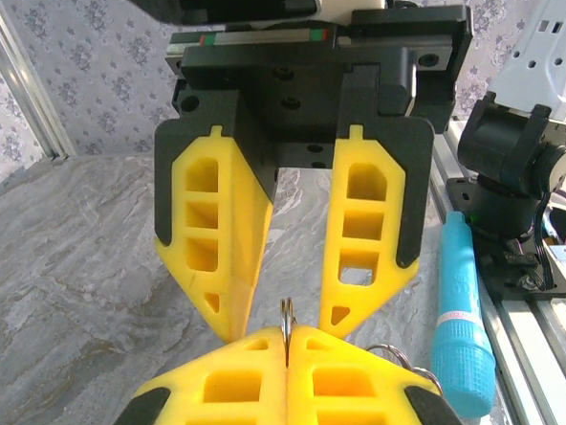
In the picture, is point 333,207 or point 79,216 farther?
point 79,216

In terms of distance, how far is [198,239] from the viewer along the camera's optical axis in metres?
0.11

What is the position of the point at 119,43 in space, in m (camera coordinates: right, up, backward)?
(-0.291, 0.301, -0.657)

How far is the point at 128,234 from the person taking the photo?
0.50 metres

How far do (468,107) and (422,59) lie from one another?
62.8cm

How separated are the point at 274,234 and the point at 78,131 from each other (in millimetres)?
565

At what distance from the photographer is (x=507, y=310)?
0.35 meters

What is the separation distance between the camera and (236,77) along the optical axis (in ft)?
0.38

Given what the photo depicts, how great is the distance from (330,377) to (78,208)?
590 millimetres

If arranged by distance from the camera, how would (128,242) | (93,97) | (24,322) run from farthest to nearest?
1. (93,97)
2. (128,242)
3. (24,322)

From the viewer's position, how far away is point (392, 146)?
3.94 inches

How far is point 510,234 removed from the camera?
391 millimetres

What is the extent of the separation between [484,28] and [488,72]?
0.07 meters

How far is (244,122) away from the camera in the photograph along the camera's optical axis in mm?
120

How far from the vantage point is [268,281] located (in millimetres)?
405

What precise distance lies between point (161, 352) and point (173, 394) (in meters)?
0.32

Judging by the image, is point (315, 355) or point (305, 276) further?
point (305, 276)

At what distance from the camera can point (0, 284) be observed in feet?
1.47

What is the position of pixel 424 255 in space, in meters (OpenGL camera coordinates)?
(0.155, -0.046, -0.411)

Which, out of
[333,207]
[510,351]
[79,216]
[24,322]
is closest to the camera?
[333,207]

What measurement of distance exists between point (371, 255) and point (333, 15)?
0.232ft

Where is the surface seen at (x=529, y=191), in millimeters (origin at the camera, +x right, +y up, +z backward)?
(229, 19, -348)
